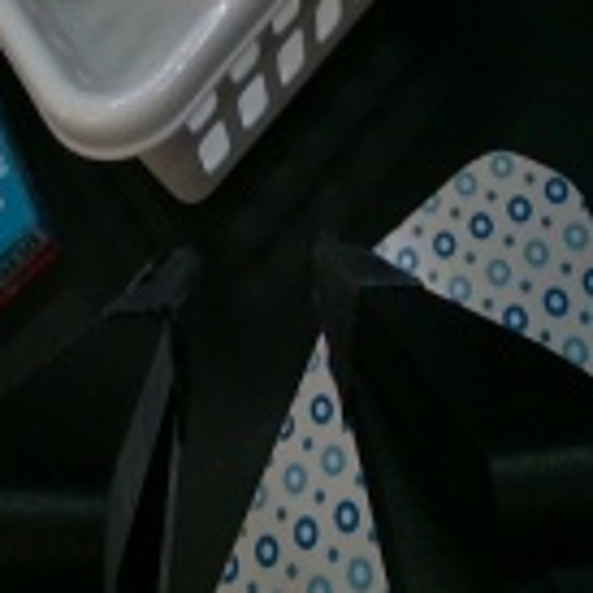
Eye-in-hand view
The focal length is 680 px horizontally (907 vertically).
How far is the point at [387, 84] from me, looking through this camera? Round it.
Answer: The depth is 33cm.
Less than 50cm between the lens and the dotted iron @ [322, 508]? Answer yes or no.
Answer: Yes.
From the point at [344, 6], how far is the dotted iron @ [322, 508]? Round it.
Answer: About 17cm apart.
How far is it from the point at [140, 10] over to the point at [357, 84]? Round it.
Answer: About 13cm, straight-line.
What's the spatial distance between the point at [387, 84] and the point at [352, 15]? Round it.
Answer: Straight line: 3cm.
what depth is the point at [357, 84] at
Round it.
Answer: Looks like 34cm.
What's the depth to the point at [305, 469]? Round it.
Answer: About 28cm.
